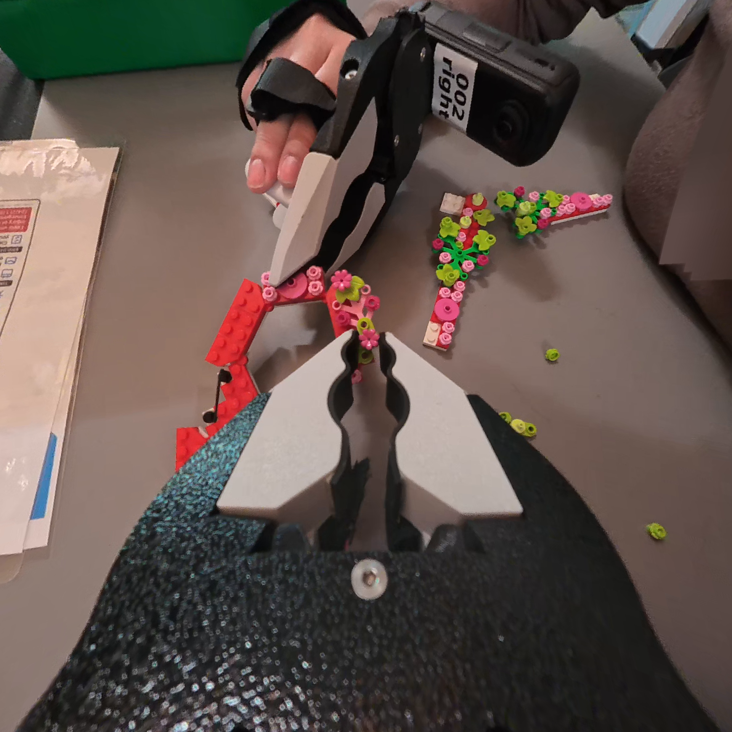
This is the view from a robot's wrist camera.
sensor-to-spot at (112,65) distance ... 27.1 centimeters
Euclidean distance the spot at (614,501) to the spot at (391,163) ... 23.7 centimeters
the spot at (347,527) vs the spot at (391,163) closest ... The spot at (347,527)
